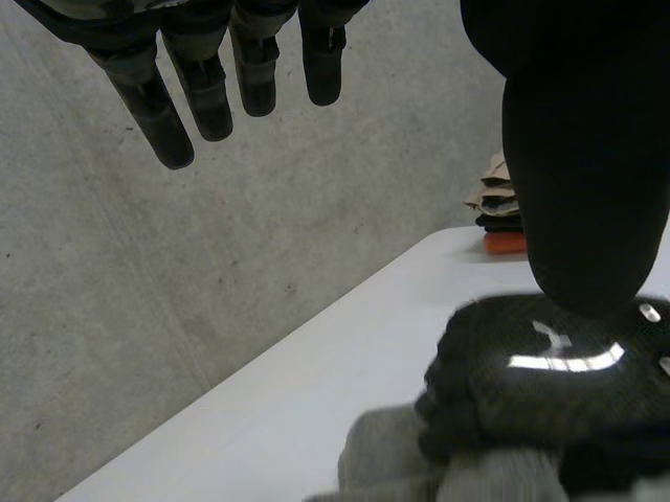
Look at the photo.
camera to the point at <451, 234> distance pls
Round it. It's about 94 cm away.
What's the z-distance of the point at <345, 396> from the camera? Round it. The depth is 50 cm.
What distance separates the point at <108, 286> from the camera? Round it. I'd say 59 cm.
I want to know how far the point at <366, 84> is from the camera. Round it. Looks like 91 cm.
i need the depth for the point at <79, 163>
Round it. It's 58 cm away.
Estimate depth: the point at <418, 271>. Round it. 81 cm, roughly.
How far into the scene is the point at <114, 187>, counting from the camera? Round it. The point at <114, 187> sits about 60 cm away.
